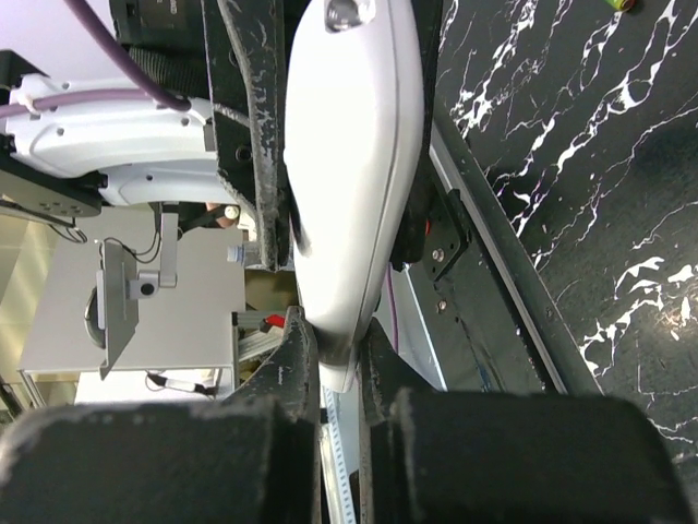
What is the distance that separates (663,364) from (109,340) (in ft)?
2.08

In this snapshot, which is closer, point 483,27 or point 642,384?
point 642,384

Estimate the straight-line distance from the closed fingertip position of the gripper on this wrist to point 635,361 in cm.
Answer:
22.2

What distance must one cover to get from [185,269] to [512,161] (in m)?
2.32

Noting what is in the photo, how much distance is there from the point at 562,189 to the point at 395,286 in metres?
0.28

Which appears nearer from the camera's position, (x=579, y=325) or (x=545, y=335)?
(x=579, y=325)

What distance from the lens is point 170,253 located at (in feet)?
2.60

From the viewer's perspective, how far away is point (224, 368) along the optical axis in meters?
2.33

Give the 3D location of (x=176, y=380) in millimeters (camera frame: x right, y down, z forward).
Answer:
(-1065, 683, 2554)

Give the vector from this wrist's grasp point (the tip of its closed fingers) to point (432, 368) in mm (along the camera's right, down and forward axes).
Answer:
(90, 95, 329)

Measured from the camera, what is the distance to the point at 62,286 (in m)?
2.32

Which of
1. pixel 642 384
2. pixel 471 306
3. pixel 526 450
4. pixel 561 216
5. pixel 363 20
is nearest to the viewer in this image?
pixel 526 450

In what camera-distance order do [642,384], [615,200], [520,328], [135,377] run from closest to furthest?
[642,384], [615,200], [520,328], [135,377]

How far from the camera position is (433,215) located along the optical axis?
485 mm

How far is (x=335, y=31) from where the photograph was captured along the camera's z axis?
0.239 ft

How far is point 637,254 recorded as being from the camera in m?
0.27

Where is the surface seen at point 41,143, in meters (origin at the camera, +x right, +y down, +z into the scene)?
(-0.218, -0.086, 0.296)

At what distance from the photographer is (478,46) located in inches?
17.24

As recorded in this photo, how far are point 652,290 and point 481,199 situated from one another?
19.1 cm

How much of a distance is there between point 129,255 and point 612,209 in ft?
2.55

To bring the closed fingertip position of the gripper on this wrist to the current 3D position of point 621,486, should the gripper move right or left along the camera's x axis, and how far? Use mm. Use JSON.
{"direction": "right", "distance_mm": 21}

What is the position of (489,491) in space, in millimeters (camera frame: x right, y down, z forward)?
(11, 18, 33)

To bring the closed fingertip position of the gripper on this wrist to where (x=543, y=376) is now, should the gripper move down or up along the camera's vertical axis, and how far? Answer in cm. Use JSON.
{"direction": "down", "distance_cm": 6.8}

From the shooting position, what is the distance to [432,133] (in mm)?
515

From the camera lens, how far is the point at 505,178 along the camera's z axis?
39.1cm

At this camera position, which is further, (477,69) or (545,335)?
(477,69)

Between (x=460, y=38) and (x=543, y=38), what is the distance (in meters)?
0.13
